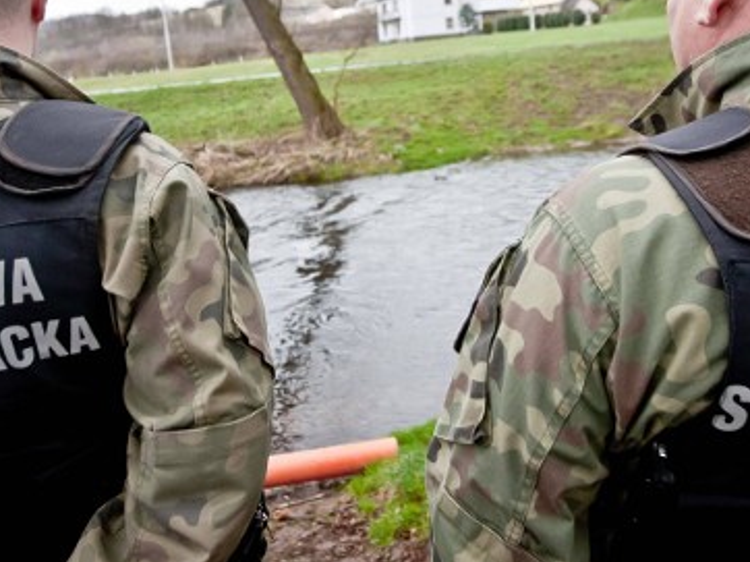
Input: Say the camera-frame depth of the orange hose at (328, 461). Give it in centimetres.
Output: I'd estimate 389.3 centimetres.
